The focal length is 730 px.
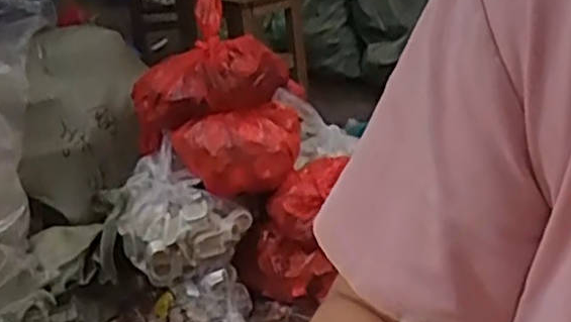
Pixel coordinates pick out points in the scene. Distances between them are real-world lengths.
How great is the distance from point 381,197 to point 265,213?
0.941 meters

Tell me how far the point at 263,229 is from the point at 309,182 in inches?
4.57

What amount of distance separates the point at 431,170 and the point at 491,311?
0.063 metres

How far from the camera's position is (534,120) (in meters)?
0.253

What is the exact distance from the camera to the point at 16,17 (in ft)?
4.651

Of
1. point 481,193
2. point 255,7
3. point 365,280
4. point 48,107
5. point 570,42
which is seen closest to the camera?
point 570,42

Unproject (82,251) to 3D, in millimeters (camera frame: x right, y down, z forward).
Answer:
(-345, 154, 1236)

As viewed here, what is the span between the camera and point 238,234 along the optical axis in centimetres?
123.0

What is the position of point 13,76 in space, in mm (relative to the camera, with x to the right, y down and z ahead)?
(-481, -150, 1291)

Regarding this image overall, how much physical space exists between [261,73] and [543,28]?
110.0 centimetres

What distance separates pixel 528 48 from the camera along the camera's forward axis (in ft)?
0.821

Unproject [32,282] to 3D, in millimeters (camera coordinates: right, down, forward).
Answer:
(-381, 183, 1099)

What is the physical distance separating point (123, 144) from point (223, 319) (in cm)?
42.2

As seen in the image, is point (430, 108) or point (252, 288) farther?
point (252, 288)

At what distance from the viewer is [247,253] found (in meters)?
1.261

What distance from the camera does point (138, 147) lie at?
142.9 centimetres

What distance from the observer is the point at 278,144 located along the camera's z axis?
1261 mm

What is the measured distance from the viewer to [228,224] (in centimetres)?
121.3

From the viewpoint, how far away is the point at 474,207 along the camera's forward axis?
0.276 meters

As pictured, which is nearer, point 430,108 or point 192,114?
point 430,108

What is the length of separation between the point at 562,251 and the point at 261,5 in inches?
79.82

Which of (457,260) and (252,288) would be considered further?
(252,288)

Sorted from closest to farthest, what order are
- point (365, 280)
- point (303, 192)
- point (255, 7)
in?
point (365, 280), point (303, 192), point (255, 7)
